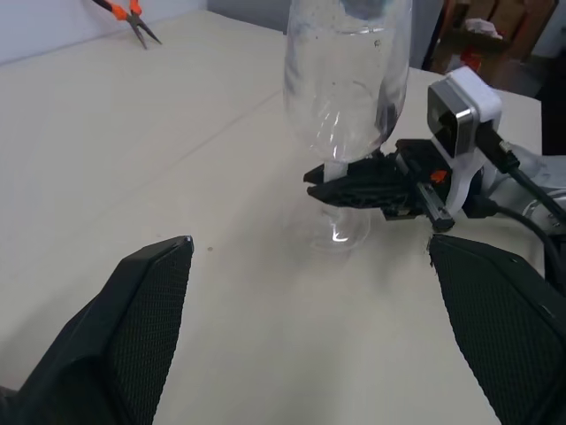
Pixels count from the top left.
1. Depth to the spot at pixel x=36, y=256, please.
29.3cm
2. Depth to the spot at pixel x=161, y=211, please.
34.4cm
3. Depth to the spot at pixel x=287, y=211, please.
35.9cm
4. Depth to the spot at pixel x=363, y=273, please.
31.2cm
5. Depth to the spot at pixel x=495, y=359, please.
7.3cm
